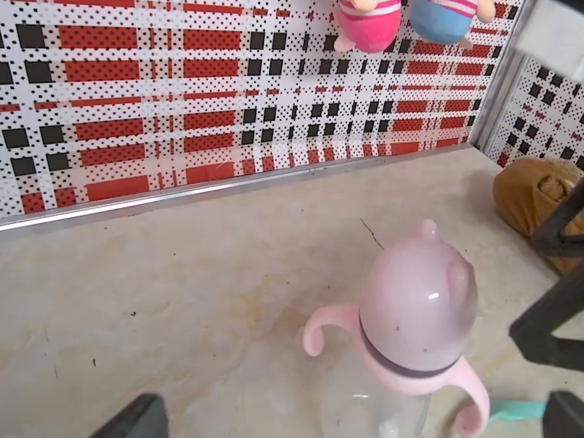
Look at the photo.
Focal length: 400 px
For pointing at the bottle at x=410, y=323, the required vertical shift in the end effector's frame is down.
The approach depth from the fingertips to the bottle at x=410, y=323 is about 9.5 centimeters.
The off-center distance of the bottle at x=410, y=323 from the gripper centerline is 3.1 centimeters right.
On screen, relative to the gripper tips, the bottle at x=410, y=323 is higher.
